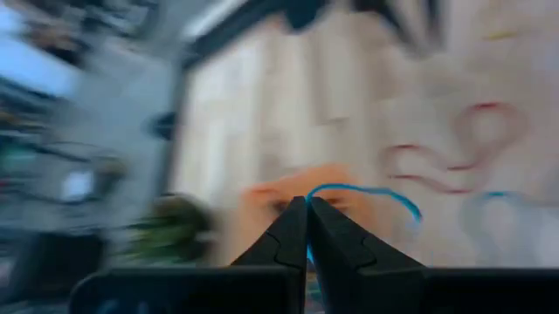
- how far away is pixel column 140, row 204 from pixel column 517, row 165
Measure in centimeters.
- I'd say 229 cm.
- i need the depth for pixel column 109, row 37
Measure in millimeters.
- I'd estimate 3519 mm.
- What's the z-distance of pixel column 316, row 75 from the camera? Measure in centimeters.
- I'd estimate 40 cm.
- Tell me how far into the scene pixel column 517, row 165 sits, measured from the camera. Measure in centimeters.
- Maybe 22 cm.
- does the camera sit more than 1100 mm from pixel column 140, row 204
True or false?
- true
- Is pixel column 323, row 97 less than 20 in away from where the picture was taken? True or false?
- true
